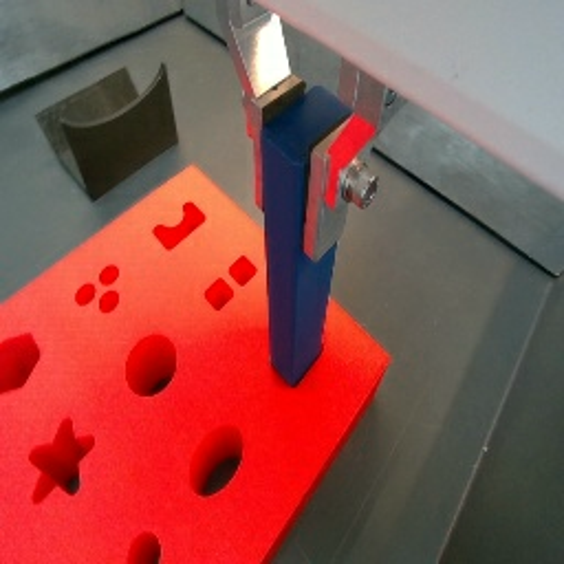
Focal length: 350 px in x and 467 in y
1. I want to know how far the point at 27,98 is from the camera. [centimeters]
I'd say 47.9 cm.
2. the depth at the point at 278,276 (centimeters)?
I'd say 16.5 cm.
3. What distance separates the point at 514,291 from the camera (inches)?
About 13.1 in.
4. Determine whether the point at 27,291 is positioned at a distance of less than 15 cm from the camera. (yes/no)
No
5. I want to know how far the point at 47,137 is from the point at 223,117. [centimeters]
Just about 21.2 cm.
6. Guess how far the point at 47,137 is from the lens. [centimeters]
It's about 40.4 cm away.
